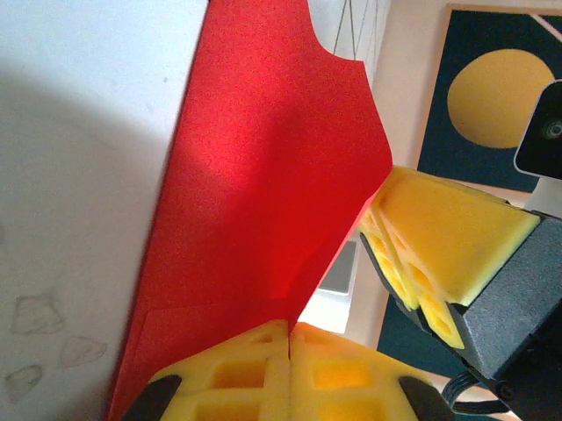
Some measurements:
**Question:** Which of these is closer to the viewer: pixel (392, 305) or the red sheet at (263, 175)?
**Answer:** the red sheet at (263, 175)

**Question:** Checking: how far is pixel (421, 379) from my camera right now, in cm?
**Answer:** 6.3cm

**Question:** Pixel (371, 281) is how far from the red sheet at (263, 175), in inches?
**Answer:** 23.1in

